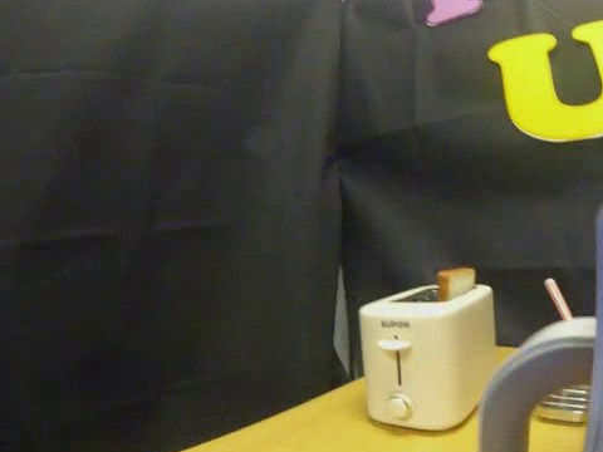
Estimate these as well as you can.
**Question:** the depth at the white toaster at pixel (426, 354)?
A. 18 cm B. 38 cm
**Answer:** B

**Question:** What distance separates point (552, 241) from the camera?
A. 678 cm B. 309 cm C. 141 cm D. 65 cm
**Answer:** D

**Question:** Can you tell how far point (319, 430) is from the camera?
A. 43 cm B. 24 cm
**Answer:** A

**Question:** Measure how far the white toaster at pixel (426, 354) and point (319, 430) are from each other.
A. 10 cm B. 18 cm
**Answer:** B

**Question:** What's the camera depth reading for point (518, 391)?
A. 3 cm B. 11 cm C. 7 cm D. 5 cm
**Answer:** B

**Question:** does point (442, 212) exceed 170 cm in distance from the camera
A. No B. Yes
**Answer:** A

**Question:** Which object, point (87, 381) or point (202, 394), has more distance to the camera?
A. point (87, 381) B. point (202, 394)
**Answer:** B

